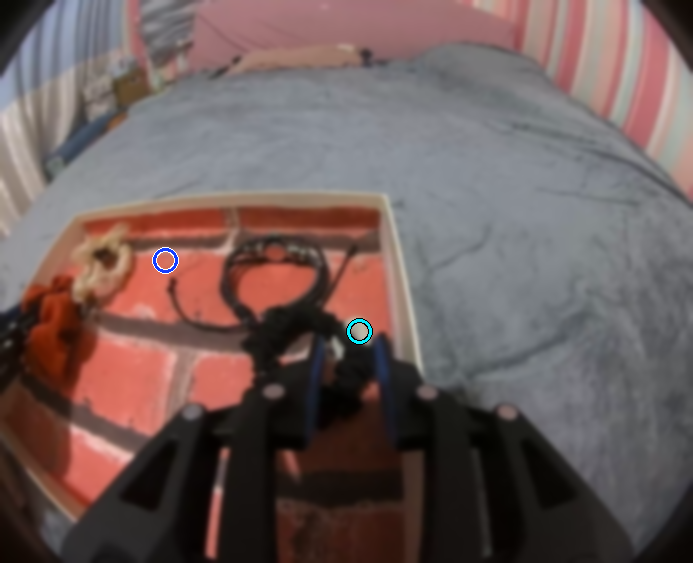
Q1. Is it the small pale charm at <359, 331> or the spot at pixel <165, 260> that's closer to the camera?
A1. small pale charm at <359, 331>

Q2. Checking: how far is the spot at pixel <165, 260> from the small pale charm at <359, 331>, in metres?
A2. 0.160

